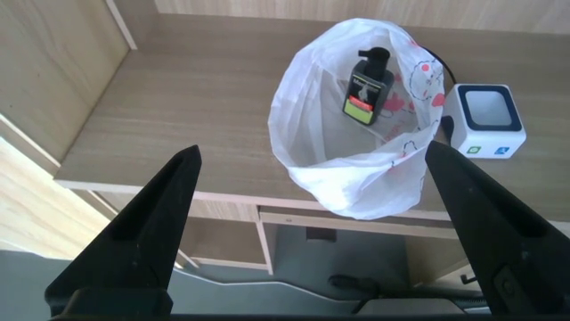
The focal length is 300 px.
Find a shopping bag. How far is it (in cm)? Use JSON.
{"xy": [357, 142], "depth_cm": 49.1}
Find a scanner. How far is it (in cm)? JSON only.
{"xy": [486, 120], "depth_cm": 44.6}
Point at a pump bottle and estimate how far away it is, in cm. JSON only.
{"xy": [365, 85], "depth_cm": 44.6}
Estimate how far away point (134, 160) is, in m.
0.468
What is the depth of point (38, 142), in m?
0.431
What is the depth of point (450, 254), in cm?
74.7
